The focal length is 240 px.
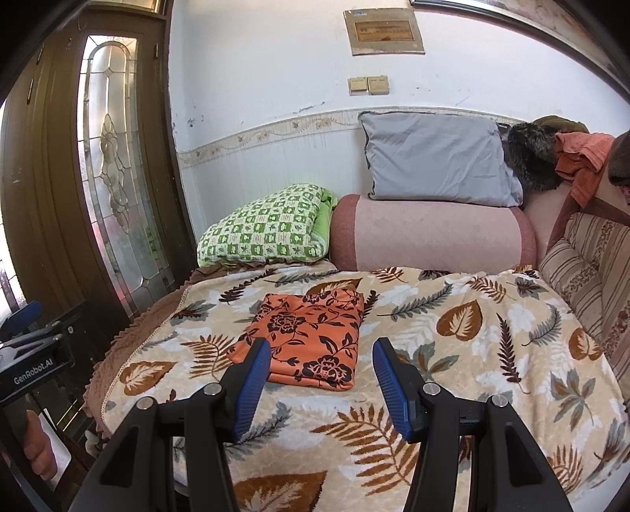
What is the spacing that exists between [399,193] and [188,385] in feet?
2.882

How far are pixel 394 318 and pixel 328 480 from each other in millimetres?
399

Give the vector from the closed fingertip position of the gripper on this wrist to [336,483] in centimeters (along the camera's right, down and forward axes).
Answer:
(2.3, 23.9, 10.8)

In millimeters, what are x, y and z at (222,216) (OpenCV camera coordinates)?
(-548, -349, 1266)

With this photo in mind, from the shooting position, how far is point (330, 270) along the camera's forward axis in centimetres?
81.2

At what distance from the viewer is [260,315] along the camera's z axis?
517 millimetres

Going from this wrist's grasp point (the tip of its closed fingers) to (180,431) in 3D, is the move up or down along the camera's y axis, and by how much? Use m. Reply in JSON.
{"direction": "down", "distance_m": 0.018}

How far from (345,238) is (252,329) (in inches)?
19.12

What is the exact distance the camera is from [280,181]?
108.5cm

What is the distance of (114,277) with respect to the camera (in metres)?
0.783

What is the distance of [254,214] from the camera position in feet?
2.795

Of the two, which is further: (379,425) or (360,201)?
(360,201)

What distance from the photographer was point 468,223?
0.705m

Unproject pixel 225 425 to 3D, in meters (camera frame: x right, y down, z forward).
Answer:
(-0.031, 0.048, 0.064)

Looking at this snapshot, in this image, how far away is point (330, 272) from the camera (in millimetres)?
805

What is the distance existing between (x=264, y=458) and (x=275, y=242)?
0.638 metres

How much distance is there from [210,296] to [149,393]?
384 millimetres

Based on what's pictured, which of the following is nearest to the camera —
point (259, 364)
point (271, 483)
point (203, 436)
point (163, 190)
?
point (203, 436)

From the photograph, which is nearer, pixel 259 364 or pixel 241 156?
pixel 259 364

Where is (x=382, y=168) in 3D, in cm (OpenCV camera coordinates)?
(23.7, -41.0, 81.9)

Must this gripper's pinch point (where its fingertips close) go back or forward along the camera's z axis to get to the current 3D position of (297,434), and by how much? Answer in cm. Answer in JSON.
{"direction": "forward", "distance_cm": 18.3}

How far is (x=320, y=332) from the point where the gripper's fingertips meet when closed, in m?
0.334

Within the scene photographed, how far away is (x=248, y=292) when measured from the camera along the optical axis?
71.8 centimetres

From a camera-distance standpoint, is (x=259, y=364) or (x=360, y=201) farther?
(x=360, y=201)

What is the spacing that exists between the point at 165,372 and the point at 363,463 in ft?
1.433

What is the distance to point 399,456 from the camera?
0.848 feet

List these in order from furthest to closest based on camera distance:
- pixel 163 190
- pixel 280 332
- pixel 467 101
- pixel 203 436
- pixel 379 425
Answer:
pixel 163 190
pixel 467 101
pixel 280 332
pixel 379 425
pixel 203 436
